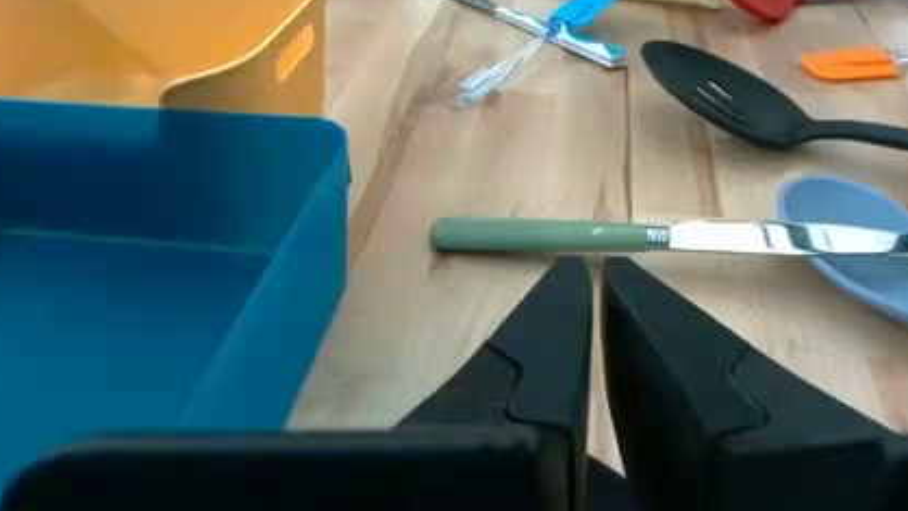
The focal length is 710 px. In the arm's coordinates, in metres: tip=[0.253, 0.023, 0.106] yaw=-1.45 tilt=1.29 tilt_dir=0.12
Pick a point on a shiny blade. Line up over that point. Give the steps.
Shiny blade: pixel (887, 246)
Spot straight below the gripper: below the image
Gap right in the image ≈ 0.128 m
Gap up in the image ≈ 0.122 m
Image right, in the arm's axes = (cos(yaw), sin(yaw)) = (cos(-1.45), sin(-1.45)) = (0.121, -0.993)
Image up, in the arm's axes = (-sin(yaw), cos(yaw)) = (0.993, 0.121)
Move = gap right × image right + gap up × image up = 0.128 × (0.121, -0.993) + 0.122 × (0.993, 0.121) = (0.137, -0.112) m
Target = tip + move = (0.253, 0.023) + (0.137, -0.112) = (0.390, -0.089) m
Distance to move = √(0.137² + (-0.112)²) = 0.177 m
Lined up already (within 0.02 m)? 0.177 ≥ 0.02, so no
